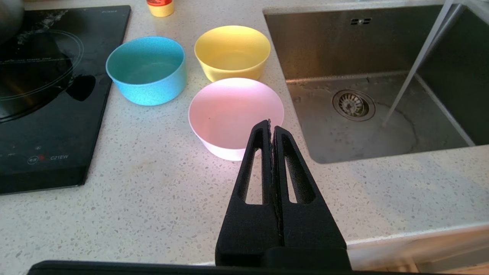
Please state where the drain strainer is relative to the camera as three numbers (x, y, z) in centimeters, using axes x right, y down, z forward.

(31.1, -10.6, 71.4)

